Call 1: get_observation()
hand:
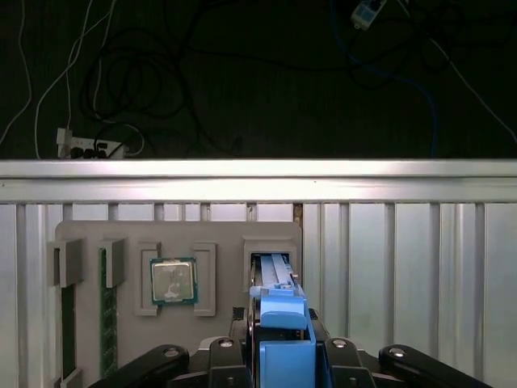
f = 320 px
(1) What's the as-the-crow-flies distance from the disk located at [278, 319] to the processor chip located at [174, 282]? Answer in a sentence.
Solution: I'd say 15.4 centimetres.
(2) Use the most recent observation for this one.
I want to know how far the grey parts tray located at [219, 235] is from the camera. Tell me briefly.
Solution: Maybe 26.5 centimetres.
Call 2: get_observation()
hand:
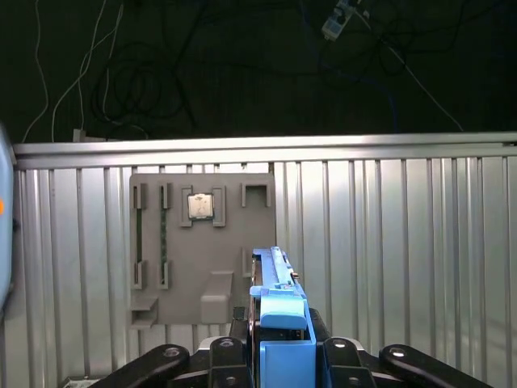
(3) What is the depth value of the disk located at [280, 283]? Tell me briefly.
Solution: Depth: 15.8 centimetres.
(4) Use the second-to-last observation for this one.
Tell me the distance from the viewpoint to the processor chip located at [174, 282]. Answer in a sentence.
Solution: The processor chip located at [174, 282] sits about 25.5 centimetres away.
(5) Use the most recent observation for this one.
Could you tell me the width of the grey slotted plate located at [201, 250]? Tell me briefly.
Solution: Looks like 19.3 centimetres.
